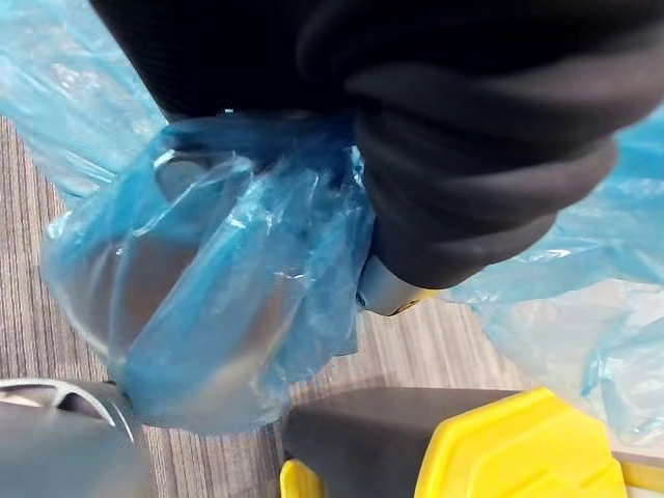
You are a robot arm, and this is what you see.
camera-to-spot at (57, 323) distance ... 49 centimetres.
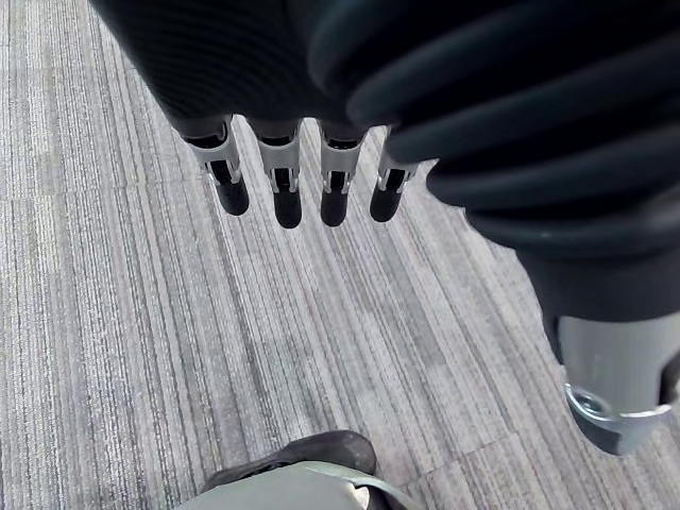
camera-to-spot at (47, 351) distance ... 33 centimetres.
